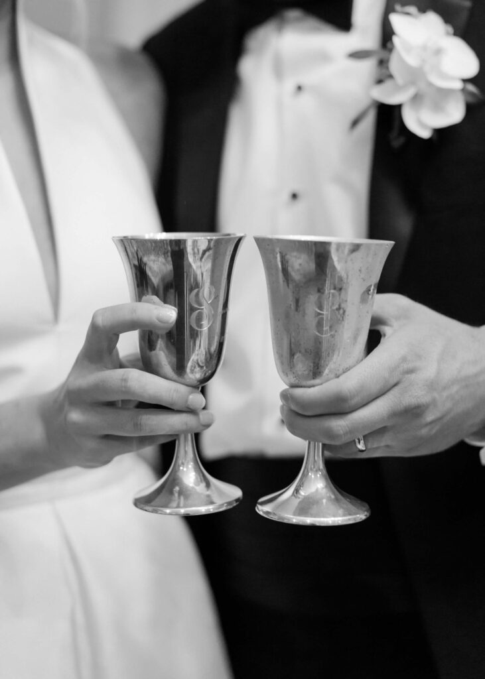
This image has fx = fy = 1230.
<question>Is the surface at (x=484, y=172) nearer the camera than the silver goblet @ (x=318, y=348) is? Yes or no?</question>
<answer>No</answer>
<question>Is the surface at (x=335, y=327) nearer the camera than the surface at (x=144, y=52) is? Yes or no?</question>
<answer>Yes</answer>
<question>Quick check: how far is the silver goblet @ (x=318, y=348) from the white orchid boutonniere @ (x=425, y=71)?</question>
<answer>They're about 256 millimeters apart.</answer>
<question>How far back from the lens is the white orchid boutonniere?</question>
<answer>Maybe 829 millimeters.</answer>
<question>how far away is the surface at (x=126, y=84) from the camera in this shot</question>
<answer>946 millimeters, roughly.</answer>
